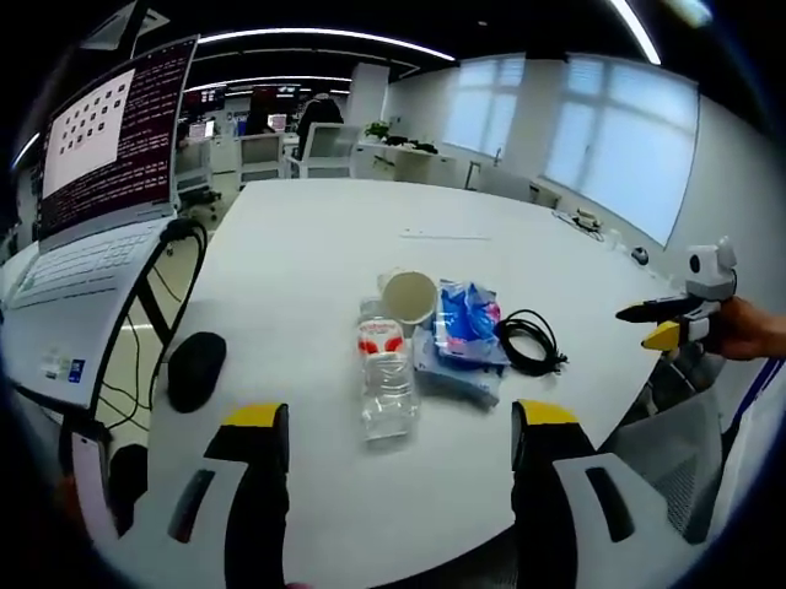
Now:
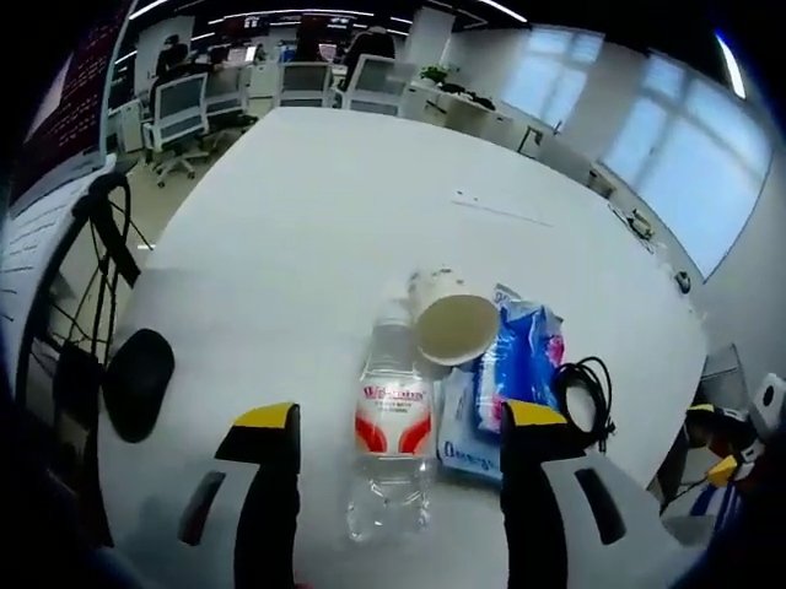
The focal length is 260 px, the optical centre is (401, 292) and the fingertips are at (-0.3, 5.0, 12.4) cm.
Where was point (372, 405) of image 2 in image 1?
[365, 333]
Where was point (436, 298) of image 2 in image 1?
[391, 277]
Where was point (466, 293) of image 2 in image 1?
[410, 271]
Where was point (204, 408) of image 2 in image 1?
[249, 381]
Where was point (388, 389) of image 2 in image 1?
[373, 324]
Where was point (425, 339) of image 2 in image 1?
[391, 305]
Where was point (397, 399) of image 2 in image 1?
[379, 327]
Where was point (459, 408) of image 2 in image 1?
[425, 347]
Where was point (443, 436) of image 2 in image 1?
[417, 360]
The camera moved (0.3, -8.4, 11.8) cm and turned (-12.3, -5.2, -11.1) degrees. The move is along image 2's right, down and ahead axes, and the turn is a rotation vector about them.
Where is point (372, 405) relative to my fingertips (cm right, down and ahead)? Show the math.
In image 1: (365, 333)
Lens distortion: small
Without the rotation = (365, 333) rotated by (12.3, 5.2, 11.1) degrees = (387, 272)
Disparity in y = 272 - 405 = -133 px
Pixels from centre = 272 - 292 = -20 px
Depth = (focal length * move down - pixels from centre * move ahead) / disparity = (260 * (-8.4) - (-20) * 11.8) / (-133) = (-2184 - (-236)) / (-133) = -1948 / (-133) = 14.6 cm
Right of the camera ~ -1.7 cm
Down from the camera ~ 6.8 cm
Offset = (right, down, depth) - fingertips = (-1.7, 6.8, 14.6) - (-0.3, 5.0, 12.4) = (-1.4, 1.8, 2.2) cm
Is that point where the fingertips would close? no
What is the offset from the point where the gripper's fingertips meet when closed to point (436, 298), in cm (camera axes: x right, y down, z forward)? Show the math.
In image 1: (391, 277)
Lens distortion: small
Without the rotation = (391, 277) rotated by (12.3, 5.2, 11.1) degrees = (423, 220)
Disparity in y = 220 - 298 = -78 px
Pixels from centre = 220 - 292 = -72 px
Depth = (focal length * move down - pixels from centre * move ahead) / disparity = (260 * (-8.4) - (-72) * 11.8) / (-78) = (-2184 - (-849.6)) / (-78) = -1334.4 / (-78) = 17.1 cm
Right of the camera = (x - centre x) * depth / focal length = (436 - 401) * 17.1 / 260 = 2.3 cm
Down from the camera = (y - centre y) * depth / focal length = (298 - 292) * 17.1 / 260 = 0.4 cm
Offset = (right, down, depth) - fingertips = (2.3, 0.4, 17.1) - (-0.3, 5.0, 12.4) = (2.6, -4.6, 4.7) cm
Is that point where the fingertips would close? no
